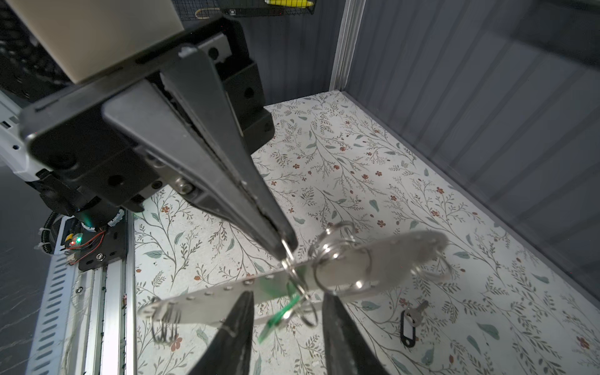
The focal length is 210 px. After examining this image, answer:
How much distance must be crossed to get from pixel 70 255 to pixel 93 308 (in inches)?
4.24

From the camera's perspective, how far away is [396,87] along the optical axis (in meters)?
0.642

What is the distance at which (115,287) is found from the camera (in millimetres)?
354

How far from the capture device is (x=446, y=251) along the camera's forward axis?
16.40 inches

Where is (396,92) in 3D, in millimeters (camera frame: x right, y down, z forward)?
(330, -258, 647)

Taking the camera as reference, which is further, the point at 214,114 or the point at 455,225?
the point at 455,225

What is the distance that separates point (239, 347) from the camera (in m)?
0.064

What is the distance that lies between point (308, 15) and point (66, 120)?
0.740 metres

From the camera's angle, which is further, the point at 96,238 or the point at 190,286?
the point at 96,238

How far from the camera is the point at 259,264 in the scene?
0.387m

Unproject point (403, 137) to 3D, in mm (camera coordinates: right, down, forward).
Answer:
(364, -132, 668)

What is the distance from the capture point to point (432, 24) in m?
0.503

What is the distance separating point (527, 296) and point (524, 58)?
40.0 cm

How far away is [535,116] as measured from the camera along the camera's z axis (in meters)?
0.397

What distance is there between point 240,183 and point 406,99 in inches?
27.49

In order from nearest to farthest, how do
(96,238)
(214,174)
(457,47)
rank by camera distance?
(214,174), (96,238), (457,47)

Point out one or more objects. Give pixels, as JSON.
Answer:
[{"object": "keyring", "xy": [294, 276]}]

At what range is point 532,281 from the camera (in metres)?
0.387
